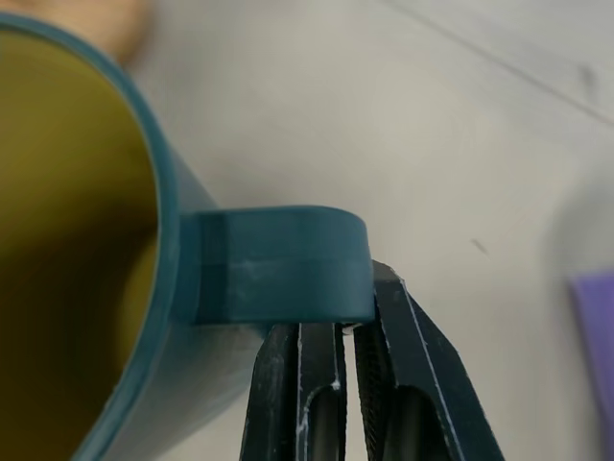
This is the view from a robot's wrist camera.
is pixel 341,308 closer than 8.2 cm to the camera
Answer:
yes
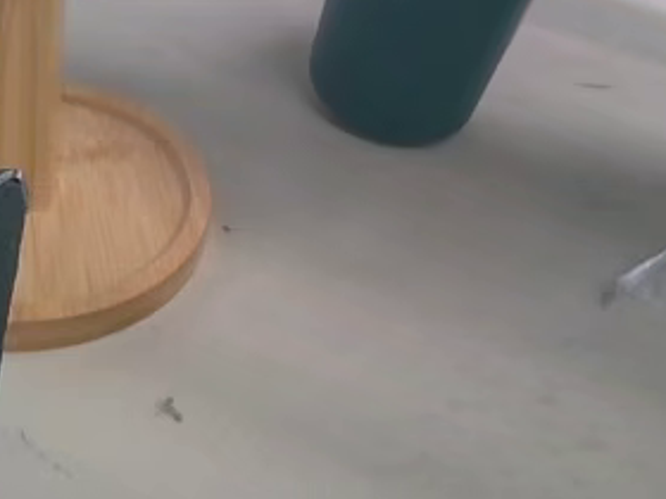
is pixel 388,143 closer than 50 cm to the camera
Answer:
yes
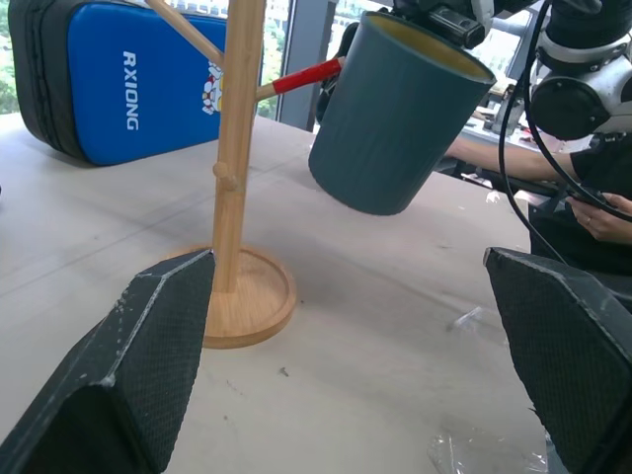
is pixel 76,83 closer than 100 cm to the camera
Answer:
yes
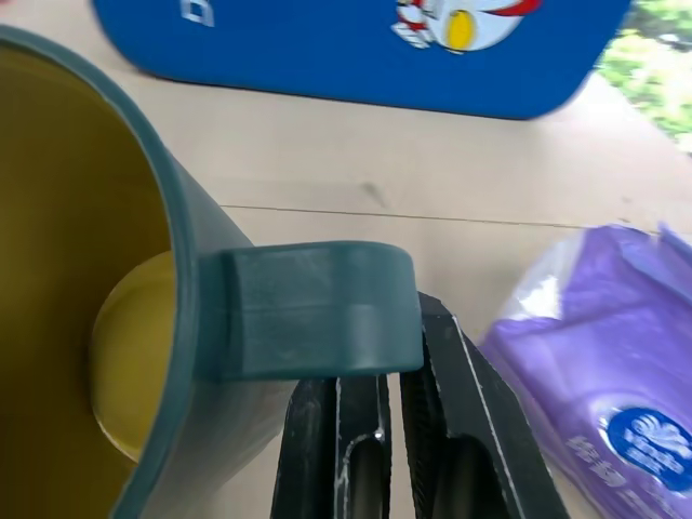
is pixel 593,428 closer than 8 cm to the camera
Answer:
no
